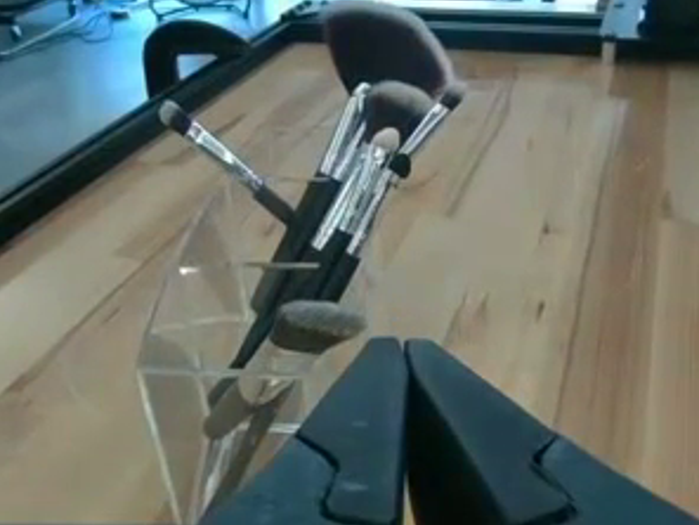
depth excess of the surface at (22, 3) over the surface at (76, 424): 363.6 cm
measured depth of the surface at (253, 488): 6.6 cm
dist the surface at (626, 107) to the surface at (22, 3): 409.0 cm
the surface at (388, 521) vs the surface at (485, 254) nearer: The surface at (388, 521)
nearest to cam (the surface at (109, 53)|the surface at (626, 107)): The surface at (626, 107)
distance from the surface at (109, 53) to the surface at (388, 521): 407.7 cm
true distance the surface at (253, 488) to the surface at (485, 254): 36.1 cm
